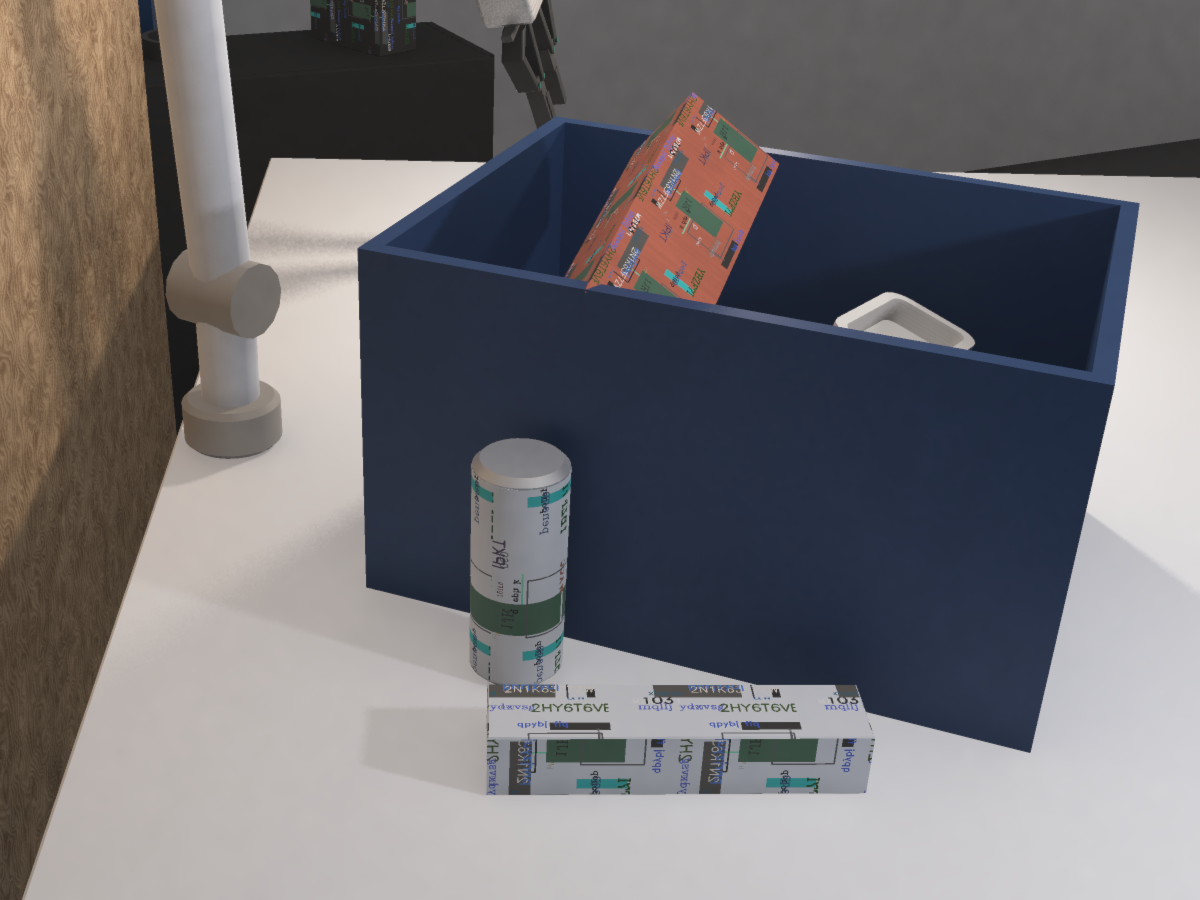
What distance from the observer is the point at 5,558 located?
1123 millimetres

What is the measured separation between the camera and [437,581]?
913mm

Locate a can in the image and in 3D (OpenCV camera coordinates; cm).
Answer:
[518, 560], at (-4.3, 5.9, 80.8)

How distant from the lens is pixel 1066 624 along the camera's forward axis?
0.937 m

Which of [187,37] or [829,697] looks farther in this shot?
[187,37]

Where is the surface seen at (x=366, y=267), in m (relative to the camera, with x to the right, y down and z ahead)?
(-0.128, -0.100, 0.835)

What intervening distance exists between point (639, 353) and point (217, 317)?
1.168 ft

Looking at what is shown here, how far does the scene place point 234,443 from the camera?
1061mm

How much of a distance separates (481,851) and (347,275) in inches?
29.90

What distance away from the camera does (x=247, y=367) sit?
1.056 m

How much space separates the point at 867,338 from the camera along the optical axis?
75.6 centimetres

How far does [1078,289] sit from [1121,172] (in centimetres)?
386.5

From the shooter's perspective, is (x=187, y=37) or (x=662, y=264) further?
(x=187, y=37)

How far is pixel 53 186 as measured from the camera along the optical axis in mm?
1259

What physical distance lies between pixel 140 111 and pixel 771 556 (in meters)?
1.068

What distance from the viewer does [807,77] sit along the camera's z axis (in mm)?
4073

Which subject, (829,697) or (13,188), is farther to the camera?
(13,188)

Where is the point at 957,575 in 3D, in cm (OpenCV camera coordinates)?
(18.6, 6.5, 79.3)
